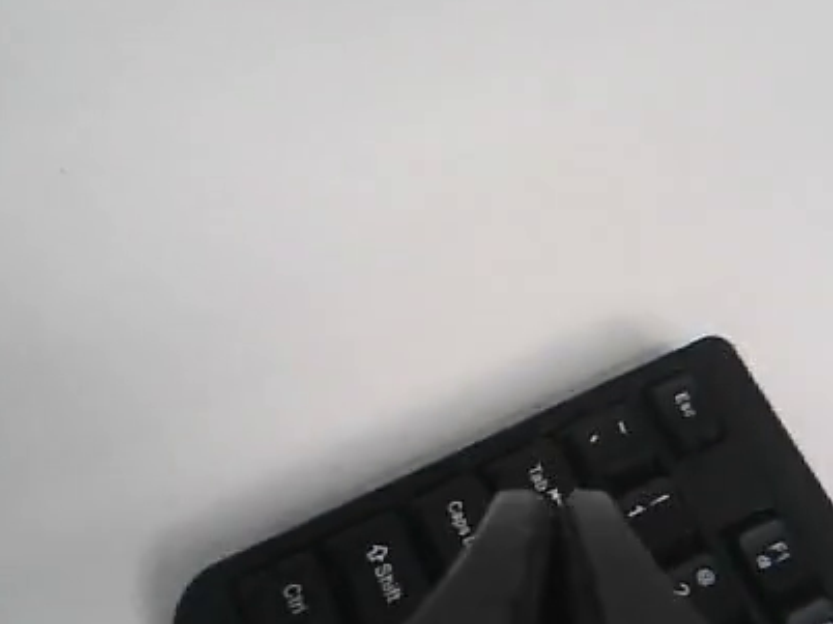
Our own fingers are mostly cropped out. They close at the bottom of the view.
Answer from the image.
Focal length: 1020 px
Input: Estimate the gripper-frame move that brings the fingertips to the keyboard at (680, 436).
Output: Right by 1.2 in / down by 1.0 in / forward by 4.0 in.
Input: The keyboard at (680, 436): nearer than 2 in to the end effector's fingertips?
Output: Nope.
